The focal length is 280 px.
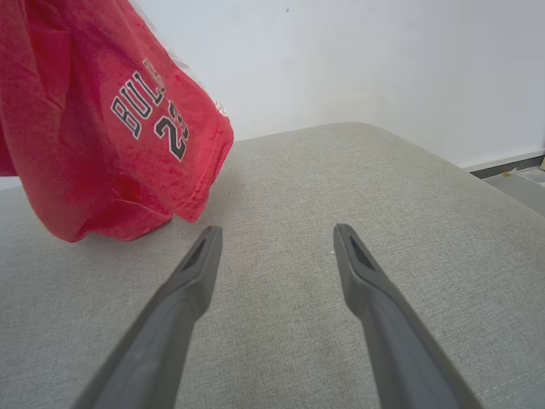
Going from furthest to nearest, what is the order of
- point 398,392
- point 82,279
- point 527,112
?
point 527,112, point 82,279, point 398,392

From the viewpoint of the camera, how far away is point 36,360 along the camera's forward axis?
0.191m

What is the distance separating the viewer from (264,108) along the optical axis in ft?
2.216

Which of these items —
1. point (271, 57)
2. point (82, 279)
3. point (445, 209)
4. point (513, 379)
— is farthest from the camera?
point (271, 57)

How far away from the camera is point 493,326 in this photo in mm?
175

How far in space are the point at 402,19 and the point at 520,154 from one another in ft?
2.077

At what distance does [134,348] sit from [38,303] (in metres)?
0.239

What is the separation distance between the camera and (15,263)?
0.270 metres

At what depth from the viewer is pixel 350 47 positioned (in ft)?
2.124

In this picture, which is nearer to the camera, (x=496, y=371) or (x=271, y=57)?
(x=496, y=371)

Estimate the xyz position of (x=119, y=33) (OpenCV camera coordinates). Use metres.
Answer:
(-0.098, -0.110, 0.187)

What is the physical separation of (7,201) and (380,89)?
2.524 feet

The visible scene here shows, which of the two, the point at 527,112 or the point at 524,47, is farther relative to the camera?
the point at 527,112

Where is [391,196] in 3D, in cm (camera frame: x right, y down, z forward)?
(13.2, -0.9, 30.1)

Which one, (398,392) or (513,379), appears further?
(513,379)

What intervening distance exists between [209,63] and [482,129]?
791mm

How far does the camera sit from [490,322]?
17.7 cm

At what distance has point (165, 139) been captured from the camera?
0.227m

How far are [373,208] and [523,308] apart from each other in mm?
148

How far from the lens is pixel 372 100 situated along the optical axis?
2.329 ft

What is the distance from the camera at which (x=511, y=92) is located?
0.766m

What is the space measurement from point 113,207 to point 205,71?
18.31 inches

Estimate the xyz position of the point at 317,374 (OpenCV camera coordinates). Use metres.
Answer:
(0.028, 0.107, 0.164)
